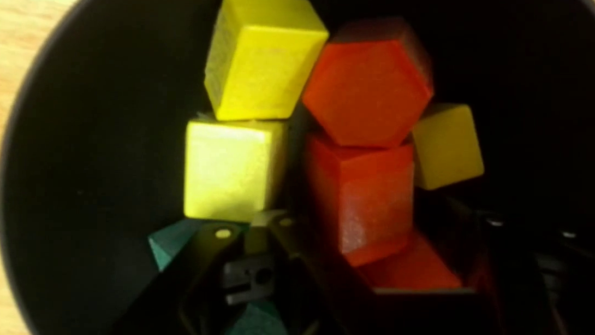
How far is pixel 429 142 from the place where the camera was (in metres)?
0.139

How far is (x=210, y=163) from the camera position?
0.133m

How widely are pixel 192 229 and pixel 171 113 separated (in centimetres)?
4.4

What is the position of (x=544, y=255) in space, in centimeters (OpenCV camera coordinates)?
(7.2, 2.6, 11.6)

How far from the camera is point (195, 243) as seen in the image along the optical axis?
0.364 ft

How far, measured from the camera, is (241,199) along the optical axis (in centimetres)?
13.7

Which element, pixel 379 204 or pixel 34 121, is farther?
pixel 379 204

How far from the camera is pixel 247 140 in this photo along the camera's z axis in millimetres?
130

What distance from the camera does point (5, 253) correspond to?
0.104 meters

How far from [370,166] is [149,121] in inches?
3.06

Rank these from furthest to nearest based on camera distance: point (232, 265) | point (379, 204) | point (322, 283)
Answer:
point (379, 204) > point (232, 265) > point (322, 283)

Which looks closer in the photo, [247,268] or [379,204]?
[247,268]

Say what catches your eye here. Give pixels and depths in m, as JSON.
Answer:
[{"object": "red hexagonal block", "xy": [366, 94], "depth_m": 0.122}]

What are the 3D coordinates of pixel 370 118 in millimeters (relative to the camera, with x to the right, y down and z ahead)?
(23, -15, 126)

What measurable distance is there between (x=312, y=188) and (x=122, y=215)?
0.068 m

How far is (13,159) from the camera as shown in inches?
3.92

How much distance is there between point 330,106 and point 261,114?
23 mm

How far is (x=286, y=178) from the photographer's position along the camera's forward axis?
0.157 meters
